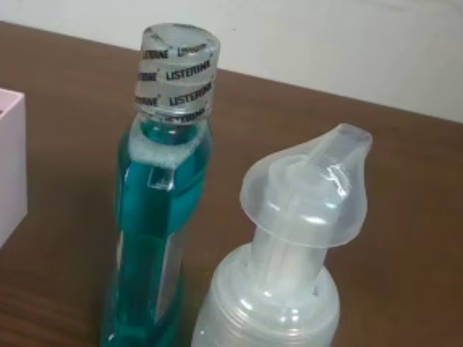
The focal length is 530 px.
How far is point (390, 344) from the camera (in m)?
0.31
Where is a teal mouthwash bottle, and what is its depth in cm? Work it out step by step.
Pixel: (167, 140)
Opposite edges: (116, 194), (194, 209)
Span in the image = sqrt((194 - 116)**2 + (209 - 194)**2) = 79 px
Actual span ~ 3.2 cm
Depth = focal length * actual span / span in the image = 530 * 3.2 / 79 = 21.5 cm
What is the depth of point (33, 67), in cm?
55.5
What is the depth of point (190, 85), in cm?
20.5
